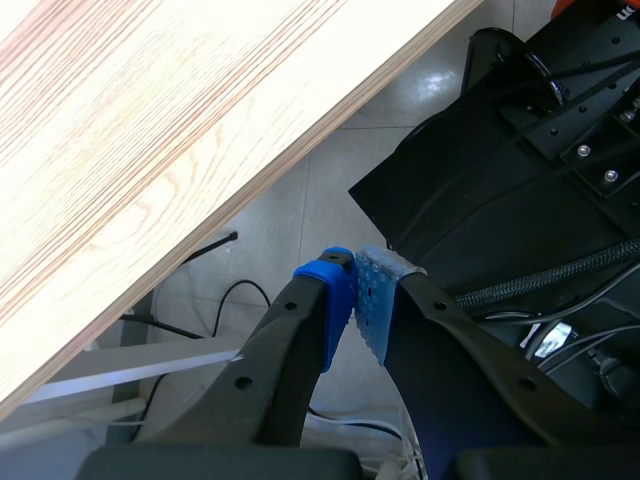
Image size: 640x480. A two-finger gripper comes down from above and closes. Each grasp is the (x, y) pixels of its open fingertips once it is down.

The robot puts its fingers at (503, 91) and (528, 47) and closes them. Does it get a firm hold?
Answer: Yes

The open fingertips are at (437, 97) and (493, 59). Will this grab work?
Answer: No

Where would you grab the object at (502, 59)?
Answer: [[488, 93], [529, 31]]

